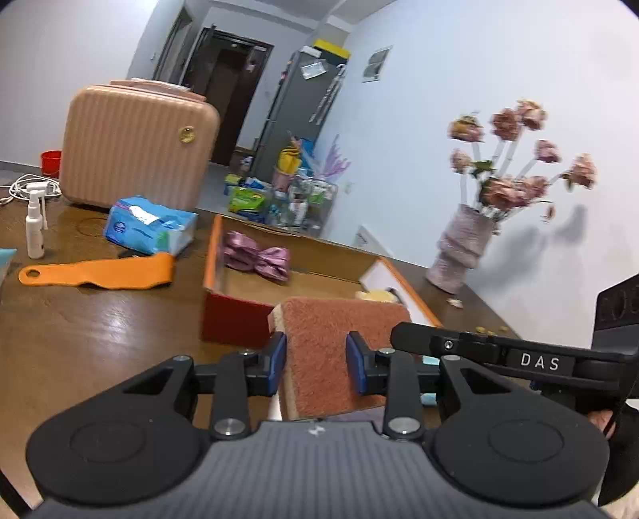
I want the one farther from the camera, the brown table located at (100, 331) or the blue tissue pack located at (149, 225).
blue tissue pack

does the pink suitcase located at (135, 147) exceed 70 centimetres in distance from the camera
no

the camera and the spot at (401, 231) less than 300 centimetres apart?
yes

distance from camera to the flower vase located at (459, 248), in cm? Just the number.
71.7

